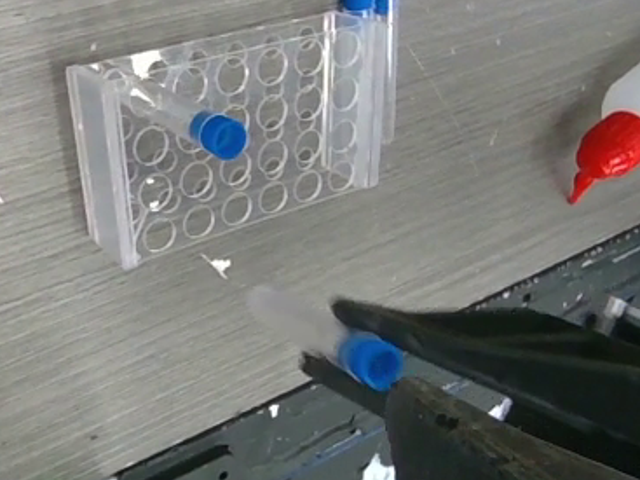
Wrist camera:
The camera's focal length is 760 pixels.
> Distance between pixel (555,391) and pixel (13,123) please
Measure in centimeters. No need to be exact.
21 cm
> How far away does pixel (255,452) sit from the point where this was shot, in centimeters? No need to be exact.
44 cm
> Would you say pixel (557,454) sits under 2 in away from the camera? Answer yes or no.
no
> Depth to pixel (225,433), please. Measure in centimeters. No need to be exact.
42 cm
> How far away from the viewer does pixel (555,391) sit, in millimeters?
207 mm
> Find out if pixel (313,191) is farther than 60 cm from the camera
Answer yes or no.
no
